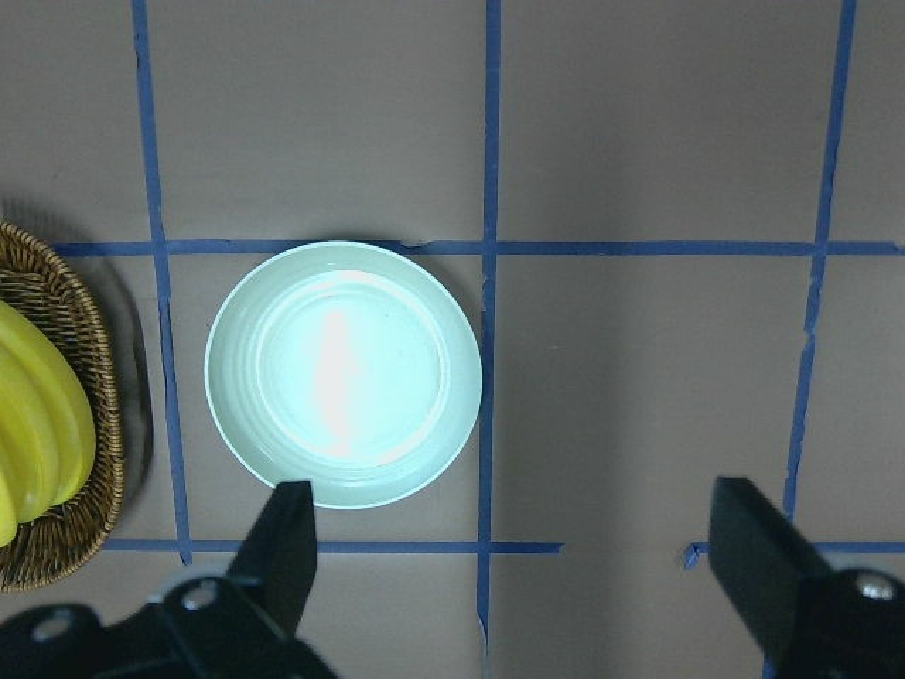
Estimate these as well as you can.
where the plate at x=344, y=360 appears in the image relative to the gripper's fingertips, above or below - above
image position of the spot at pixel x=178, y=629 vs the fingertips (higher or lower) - lower
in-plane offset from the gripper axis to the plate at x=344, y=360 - left by 4.2 inches; down by 1.8 inches
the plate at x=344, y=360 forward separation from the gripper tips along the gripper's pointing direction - 12.6 inches
